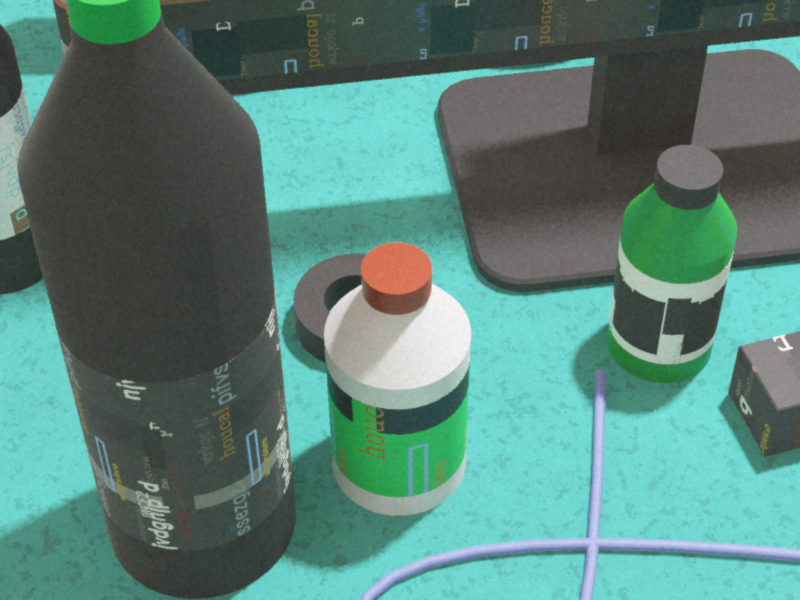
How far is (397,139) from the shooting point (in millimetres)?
927

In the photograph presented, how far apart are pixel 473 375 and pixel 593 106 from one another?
187 millimetres

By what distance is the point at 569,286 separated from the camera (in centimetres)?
84.4

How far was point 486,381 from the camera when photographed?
31.67 inches

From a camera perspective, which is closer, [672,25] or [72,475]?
[72,475]

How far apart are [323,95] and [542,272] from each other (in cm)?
19.8

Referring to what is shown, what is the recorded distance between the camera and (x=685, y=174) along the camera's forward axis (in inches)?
28.58

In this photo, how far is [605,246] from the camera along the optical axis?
854 millimetres

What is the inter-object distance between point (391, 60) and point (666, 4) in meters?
0.144

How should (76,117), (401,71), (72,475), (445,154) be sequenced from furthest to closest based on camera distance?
(445,154)
(401,71)
(72,475)
(76,117)

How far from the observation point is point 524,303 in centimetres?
84.0

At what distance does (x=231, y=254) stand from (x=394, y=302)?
10.8 cm

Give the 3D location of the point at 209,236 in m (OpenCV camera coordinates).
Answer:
(-0.067, -0.022, 0.560)

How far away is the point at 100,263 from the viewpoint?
0.559m

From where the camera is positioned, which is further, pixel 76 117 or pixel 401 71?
pixel 401 71

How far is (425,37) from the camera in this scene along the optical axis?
2.654ft

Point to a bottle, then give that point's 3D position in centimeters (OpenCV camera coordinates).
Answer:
[163, 301], at (-8.5, 0.1, 57.3)

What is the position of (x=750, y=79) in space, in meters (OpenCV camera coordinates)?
(0.208, -0.131, 0.945)
